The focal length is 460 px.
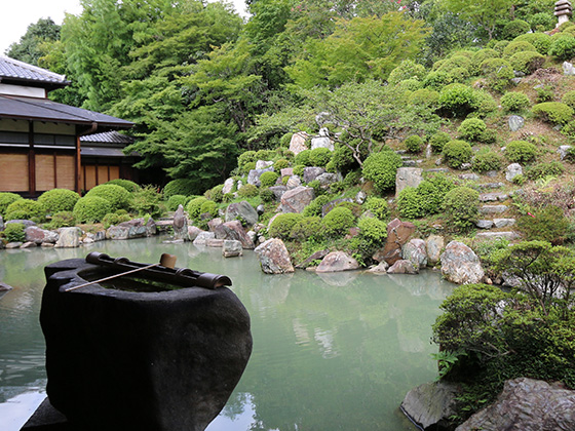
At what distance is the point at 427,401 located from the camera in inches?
137

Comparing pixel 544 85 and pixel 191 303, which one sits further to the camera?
pixel 544 85

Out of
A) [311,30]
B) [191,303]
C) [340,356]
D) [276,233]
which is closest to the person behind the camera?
[191,303]

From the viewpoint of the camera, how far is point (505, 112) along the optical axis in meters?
13.0

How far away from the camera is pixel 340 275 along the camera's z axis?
904 centimetres

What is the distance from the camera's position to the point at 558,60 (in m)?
15.0

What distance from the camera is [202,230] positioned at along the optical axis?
1494 centimetres

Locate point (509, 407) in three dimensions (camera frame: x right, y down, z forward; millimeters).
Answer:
(1383, 1203, 2652)

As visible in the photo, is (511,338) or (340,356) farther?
(340,356)

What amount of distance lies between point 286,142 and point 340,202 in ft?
19.2

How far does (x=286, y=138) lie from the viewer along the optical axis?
16.7m

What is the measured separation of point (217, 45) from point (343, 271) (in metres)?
15.5

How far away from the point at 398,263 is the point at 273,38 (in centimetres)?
1495

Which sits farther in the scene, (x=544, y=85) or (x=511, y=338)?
(x=544, y=85)

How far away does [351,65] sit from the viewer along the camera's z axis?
1665cm

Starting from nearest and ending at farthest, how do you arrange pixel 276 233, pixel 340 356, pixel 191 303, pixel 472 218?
1. pixel 191 303
2. pixel 340 356
3. pixel 472 218
4. pixel 276 233

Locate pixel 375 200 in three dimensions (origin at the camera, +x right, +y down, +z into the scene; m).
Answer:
(2.06, -0.34, 10.51)

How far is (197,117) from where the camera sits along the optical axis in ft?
63.8

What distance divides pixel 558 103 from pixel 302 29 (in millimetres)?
11179

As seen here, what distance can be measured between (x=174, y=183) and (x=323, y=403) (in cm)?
1763

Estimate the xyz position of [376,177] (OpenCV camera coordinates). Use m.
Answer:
(2.21, -0.95, 11.15)

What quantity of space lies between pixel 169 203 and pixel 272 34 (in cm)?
885

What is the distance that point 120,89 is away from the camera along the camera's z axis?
23.0 m
